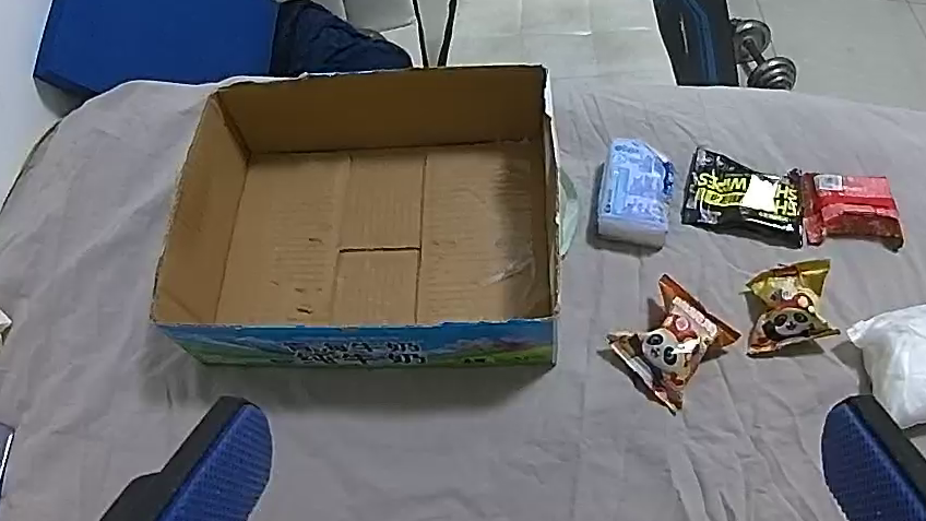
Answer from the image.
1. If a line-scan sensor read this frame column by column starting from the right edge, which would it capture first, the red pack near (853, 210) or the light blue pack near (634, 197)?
the red pack
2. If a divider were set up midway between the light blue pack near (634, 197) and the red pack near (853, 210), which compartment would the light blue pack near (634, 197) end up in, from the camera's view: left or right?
left
